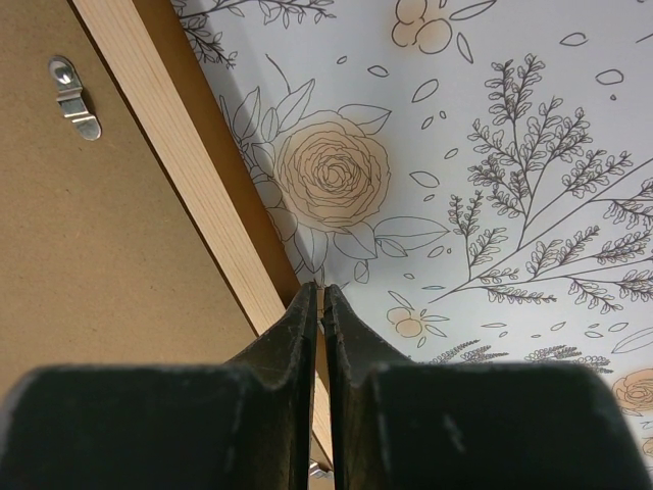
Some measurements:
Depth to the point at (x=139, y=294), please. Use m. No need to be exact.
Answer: Close to 0.16 m.
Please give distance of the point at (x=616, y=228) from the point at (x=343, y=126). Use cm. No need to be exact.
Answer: 10 cm
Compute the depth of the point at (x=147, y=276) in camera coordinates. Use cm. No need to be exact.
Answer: Around 16 cm.
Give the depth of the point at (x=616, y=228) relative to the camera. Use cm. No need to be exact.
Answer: It's roughly 13 cm from the lens.
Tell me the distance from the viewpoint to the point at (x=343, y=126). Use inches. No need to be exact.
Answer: Approximately 5 in.
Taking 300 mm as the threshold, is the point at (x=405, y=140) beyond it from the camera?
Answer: Nope.
